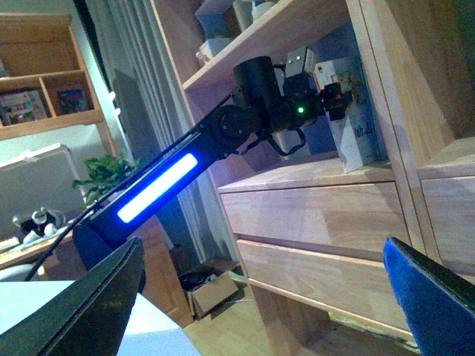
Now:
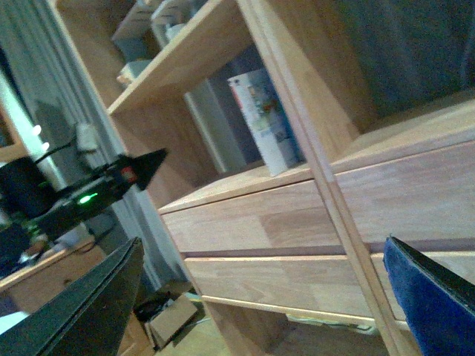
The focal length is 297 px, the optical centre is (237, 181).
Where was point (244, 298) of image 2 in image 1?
[292, 289]
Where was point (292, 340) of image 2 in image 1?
[331, 340]
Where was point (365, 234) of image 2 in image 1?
[445, 251]
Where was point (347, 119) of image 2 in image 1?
[443, 120]
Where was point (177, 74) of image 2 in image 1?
[255, 54]
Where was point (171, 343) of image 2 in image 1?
[210, 315]
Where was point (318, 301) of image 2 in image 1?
[372, 309]
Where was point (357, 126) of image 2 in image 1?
[452, 129]
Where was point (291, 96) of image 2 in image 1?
[384, 88]
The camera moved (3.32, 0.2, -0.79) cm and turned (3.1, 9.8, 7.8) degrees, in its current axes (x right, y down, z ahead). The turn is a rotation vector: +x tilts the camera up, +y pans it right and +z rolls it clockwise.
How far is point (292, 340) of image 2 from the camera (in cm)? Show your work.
Same point in image 1: (331, 340)
Lens distortion: small
Corrected for the turn = (331, 340) rotated by (-3.1, -9.8, -7.8) degrees = (301, 343)
Disparity in x = 301 - 292 = 9 px, too small to triangulate
Estimated depth: about 105.4 cm
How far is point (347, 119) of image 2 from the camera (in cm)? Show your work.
Same point in image 1: (443, 120)
Lens distortion: small
Corrected for the turn = (443, 120) rotated by (-3.1, -9.8, -7.8) degrees = (366, 120)
Disparity in x = 366 - 347 = 19 px
Pixels from centre = 366 - 237 = 129 px
Depth = (focal length * move right - pixels from centre * move ahead) / disparity = (297 * 3.32 - 129 * (-0.79)) / 19 = (986.04 - (-101.91)) / 19 = 1087.95 / 19 = 57.3 cm
